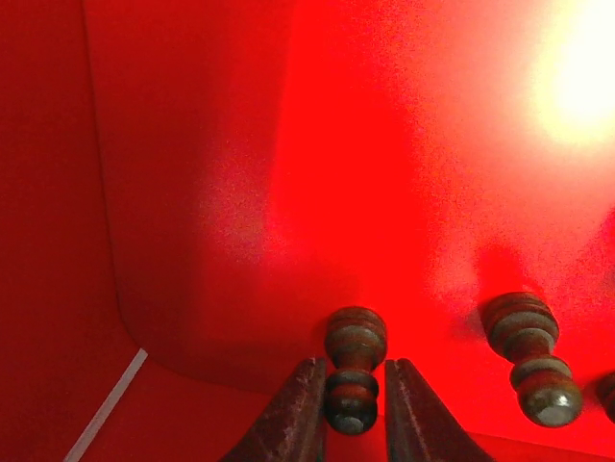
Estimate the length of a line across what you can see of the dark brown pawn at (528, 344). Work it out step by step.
Physical size ≈ 2.9 cm
Edges: (504, 294), (567, 424)
Apparent size = √((567 − 504)² + (424 − 294)²) = 144 px
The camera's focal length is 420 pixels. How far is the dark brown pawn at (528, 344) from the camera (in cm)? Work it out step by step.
Depth = focal length × physical size ÷ apparent size = 420 × 2.9 ÷ 144 = 8.5 cm
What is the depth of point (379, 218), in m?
0.091
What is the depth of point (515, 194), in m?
0.085
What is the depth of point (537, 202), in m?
0.086
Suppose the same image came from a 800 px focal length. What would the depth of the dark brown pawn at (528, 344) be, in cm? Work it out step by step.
Depth = focal length × physical size ÷ apparent size = 800 × 2.9 ÷ 144 = 16.1 cm
